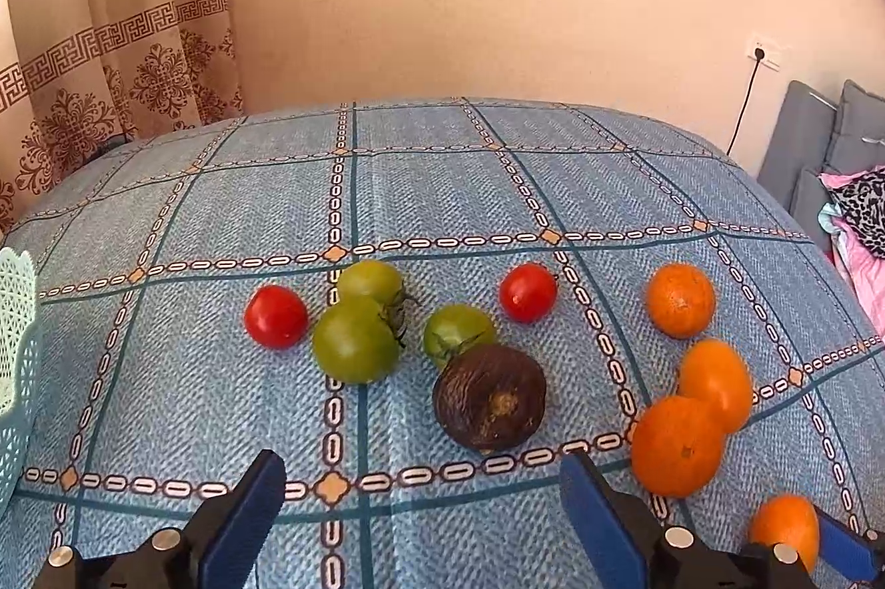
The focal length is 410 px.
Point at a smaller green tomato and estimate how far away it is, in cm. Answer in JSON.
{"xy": [455, 327], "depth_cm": 16.0}
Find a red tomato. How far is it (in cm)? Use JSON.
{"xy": [277, 318], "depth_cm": 17.0}
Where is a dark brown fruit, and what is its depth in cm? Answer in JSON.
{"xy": [488, 399], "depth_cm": 14.2}
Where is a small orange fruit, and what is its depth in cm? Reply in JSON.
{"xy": [681, 300], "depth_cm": 17.1}
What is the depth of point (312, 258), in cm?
22.1
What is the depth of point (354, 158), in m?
0.292
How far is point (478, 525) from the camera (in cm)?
13.6
